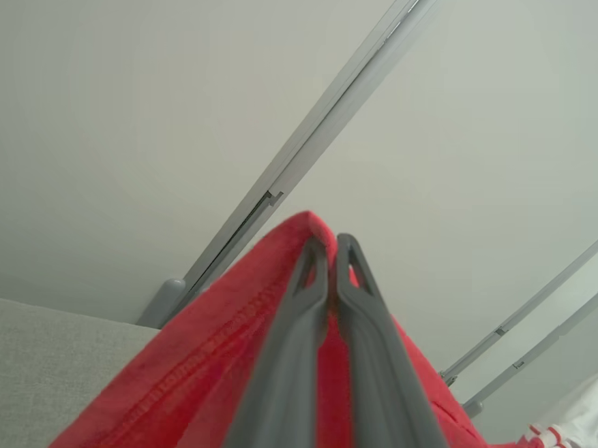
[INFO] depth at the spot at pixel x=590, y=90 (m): 0.68
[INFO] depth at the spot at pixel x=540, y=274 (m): 1.03
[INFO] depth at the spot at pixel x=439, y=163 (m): 0.68
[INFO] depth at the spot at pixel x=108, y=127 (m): 0.51
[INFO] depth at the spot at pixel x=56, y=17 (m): 0.42
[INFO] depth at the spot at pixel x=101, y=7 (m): 0.43
